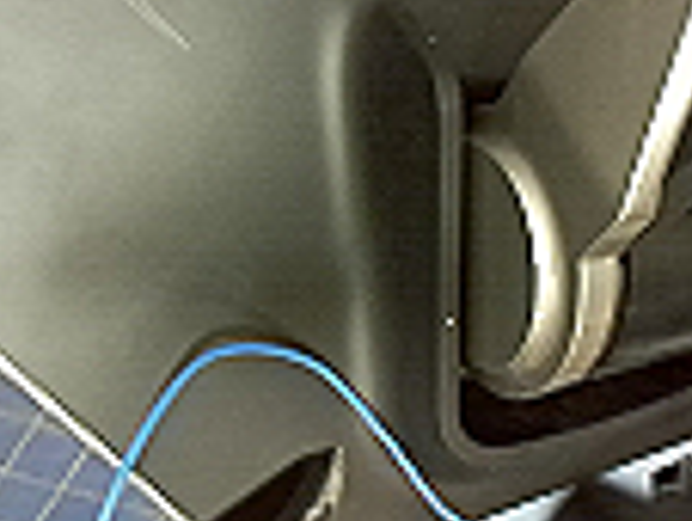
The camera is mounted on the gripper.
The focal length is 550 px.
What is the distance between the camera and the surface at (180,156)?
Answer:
I'd say 22.5 cm.
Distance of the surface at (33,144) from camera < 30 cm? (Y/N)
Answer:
Y
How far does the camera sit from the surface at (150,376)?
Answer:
Around 22.8 cm.
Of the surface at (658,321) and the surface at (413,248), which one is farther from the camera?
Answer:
The surface at (413,248), by depth.
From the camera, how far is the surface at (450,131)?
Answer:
Around 21.0 cm.
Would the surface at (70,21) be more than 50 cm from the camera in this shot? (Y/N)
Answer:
N
